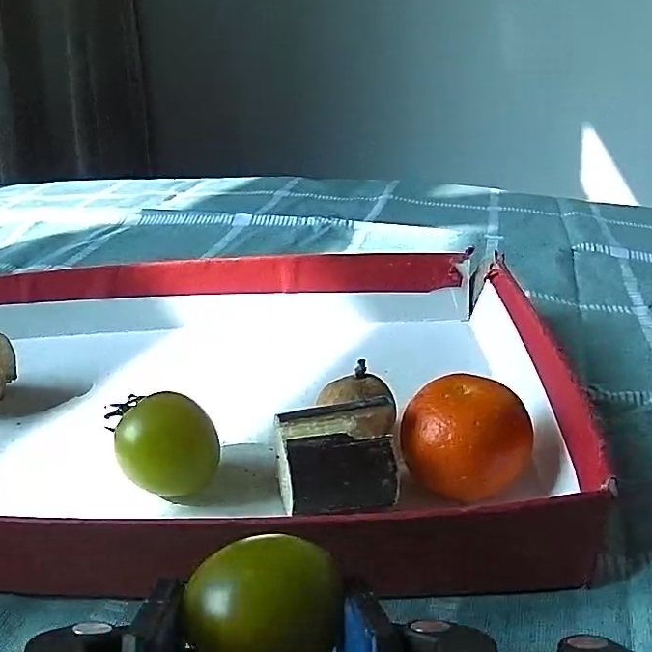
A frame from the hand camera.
the orange fruit breadth: 1.7 inches
measured distance the green tomato near (x=264, y=604) to the orange fruit near (x=467, y=434): 4.5 inches
closer to camera (the red-rimmed white tray vs the orange fruit): The orange fruit
